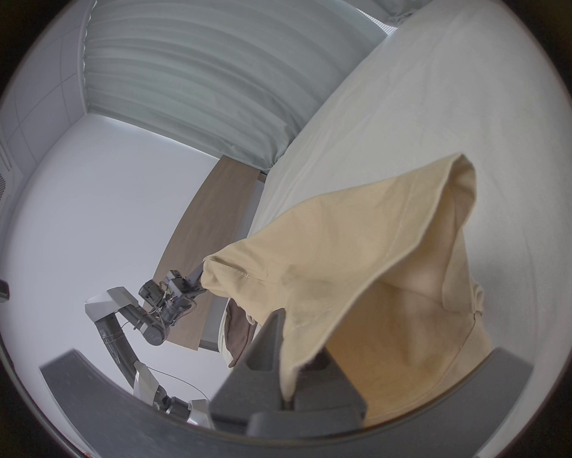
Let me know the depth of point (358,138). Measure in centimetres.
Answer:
32.5 centimetres
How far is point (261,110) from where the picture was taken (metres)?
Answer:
0.923 metres
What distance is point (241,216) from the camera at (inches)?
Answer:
45.7 inches
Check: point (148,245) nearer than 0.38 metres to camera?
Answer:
no
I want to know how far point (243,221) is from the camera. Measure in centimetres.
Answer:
116.4 centimetres
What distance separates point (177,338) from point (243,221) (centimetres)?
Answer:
90.3 centimetres
